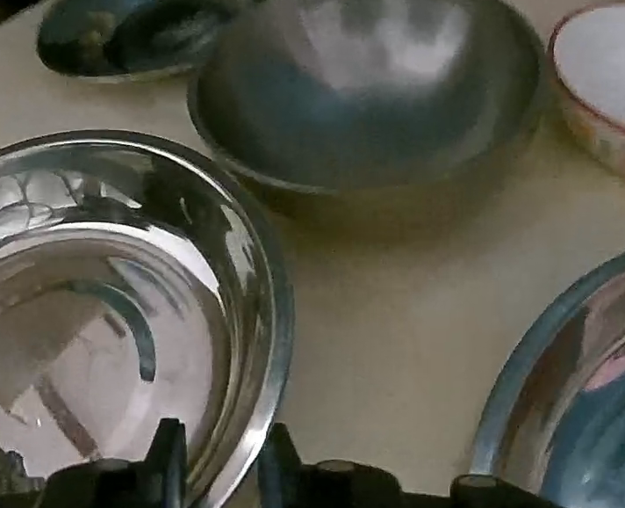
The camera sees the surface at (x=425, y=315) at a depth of 19 centimetres.
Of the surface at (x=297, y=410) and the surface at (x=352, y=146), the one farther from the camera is the surface at (x=352, y=146).
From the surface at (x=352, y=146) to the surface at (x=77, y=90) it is 14 centimetres.
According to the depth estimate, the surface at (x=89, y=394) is 16 centimetres from the camera.
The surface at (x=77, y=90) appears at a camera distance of 29 centimetres.
